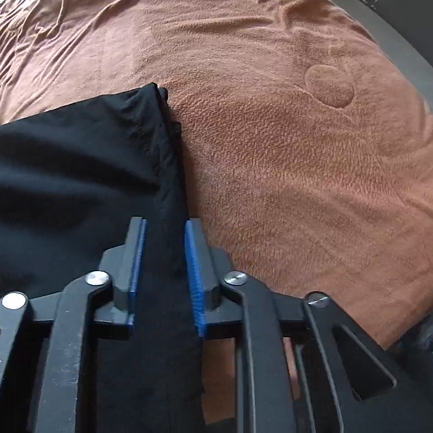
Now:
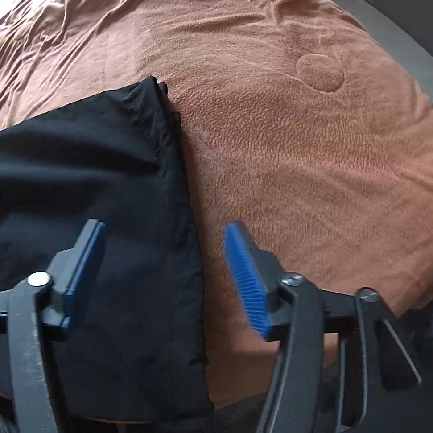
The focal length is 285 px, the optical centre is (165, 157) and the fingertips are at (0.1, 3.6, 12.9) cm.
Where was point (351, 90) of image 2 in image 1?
[361, 107]
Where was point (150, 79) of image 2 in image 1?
[151, 86]
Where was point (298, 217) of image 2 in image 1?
[300, 242]
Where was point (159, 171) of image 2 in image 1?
[158, 193]
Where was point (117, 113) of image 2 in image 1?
[114, 121]
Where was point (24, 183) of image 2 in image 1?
[12, 190]
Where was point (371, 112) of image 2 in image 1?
[380, 132]
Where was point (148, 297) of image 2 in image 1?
[142, 323]
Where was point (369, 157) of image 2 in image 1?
[376, 181]
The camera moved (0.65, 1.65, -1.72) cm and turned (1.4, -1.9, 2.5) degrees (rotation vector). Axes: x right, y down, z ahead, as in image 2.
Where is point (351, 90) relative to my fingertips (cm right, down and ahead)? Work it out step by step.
Match in image 1: (361, 107)
Lens distortion: too large to triangulate
Estimated depth: about 24.1 cm
Right of the camera: about 19.2 cm
Down from the camera: about -6.9 cm
From the fingertips = (right, down, depth) - fingertips = (19.2, -6.9, 24.1) - (0.1, 3.6, 12.9) = (19.1, -10.5, 11.2) cm
Between the fingers? no
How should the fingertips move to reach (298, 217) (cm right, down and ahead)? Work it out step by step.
Match in image 1: (300, 242)
Lens distortion: too large to triangulate
Estimated depth: about 19.6 cm
Right of the camera: about 10.1 cm
Down from the camera: about 4.6 cm
From the fingertips = (right, down, depth) - fingertips = (10.1, 4.6, 19.6) - (0.1, 3.6, 12.9) = (10.0, 1.0, 6.7) cm
Between the fingers? no
